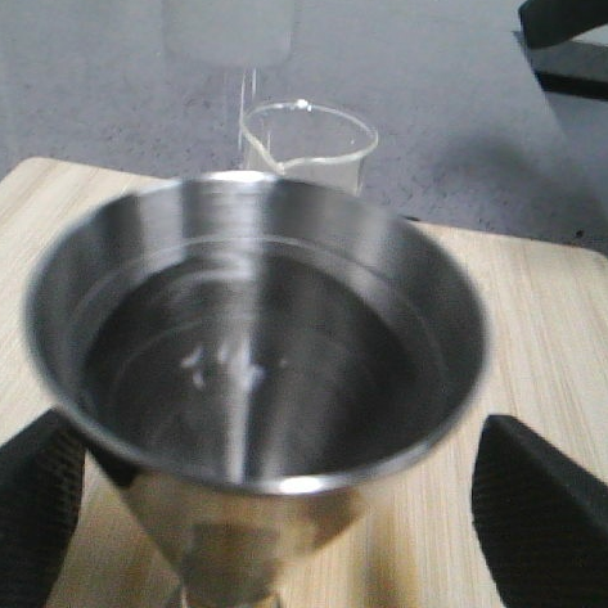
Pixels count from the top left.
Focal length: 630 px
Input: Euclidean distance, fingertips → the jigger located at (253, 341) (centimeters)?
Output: 2.4
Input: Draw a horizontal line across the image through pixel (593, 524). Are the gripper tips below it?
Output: no
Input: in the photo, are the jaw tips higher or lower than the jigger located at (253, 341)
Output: lower
